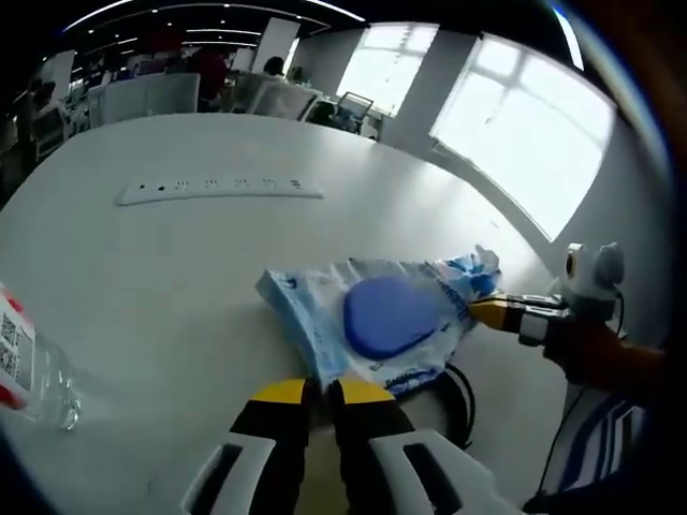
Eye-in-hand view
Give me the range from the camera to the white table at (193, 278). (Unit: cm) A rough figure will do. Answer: I'd estimate 18 cm.
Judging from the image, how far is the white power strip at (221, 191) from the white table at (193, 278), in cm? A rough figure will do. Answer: My estimate is 15 cm.
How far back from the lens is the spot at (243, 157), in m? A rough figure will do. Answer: That's 0.36 m.
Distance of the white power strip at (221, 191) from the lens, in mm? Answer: 273 mm or so.
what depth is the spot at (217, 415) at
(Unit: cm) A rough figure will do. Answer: The spot at (217, 415) sits about 12 cm away.
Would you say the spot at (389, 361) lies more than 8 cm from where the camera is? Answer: Yes
